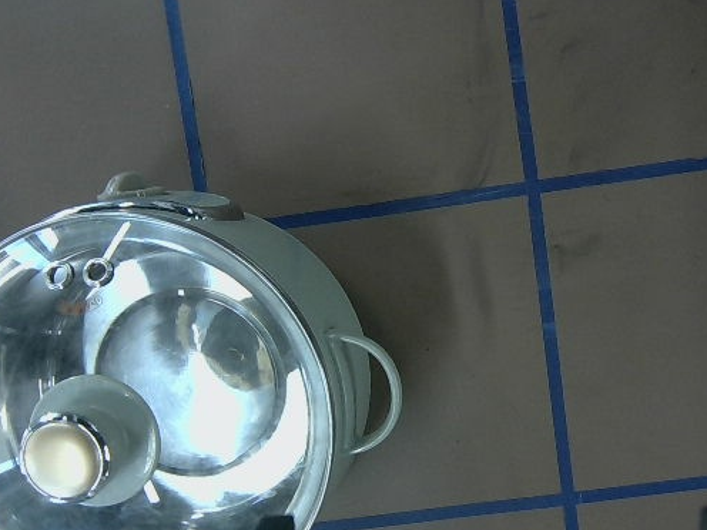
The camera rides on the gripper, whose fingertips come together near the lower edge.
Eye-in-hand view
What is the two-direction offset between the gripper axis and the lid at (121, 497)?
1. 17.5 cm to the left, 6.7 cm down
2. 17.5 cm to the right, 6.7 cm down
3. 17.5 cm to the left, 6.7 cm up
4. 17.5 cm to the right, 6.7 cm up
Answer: 1.
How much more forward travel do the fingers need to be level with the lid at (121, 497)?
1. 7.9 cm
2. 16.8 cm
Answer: 2.
